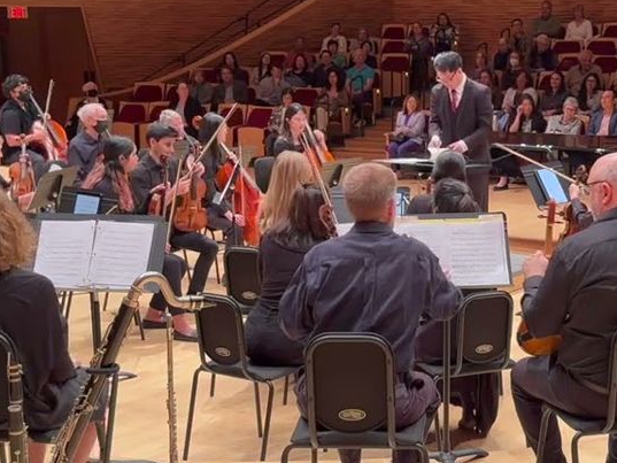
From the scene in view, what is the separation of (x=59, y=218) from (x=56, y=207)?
1664 millimetres

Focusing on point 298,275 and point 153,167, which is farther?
point 153,167

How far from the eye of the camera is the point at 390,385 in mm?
3521

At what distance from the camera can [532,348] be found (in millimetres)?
3781

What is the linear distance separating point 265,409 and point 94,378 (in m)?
2.60

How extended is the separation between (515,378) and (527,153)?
6.86 metres

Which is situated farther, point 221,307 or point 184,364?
point 184,364

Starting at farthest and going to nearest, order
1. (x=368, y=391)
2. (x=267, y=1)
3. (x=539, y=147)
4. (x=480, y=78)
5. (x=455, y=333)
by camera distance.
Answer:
(x=267, y=1)
(x=480, y=78)
(x=539, y=147)
(x=455, y=333)
(x=368, y=391)

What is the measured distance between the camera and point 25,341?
12.1 feet

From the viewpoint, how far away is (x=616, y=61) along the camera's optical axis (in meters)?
13.3

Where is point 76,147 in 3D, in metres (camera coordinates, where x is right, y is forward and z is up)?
(-1.53, 7.34, 0.56)

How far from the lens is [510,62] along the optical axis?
13.4 meters

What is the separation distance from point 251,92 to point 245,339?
10.1m

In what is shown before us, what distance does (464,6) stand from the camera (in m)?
15.5

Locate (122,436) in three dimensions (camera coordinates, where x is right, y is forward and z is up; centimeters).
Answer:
(-84, 503, -93)

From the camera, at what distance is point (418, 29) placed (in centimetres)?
1464

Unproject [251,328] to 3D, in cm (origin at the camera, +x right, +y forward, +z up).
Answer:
(-24, 452, -40)

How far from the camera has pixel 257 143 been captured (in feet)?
42.3

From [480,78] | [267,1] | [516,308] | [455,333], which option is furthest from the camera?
[267,1]

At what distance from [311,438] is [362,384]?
0.84ft

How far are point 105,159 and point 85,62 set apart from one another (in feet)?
35.2

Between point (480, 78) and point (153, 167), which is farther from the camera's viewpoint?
point (480, 78)

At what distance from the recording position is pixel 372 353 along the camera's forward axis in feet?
11.5
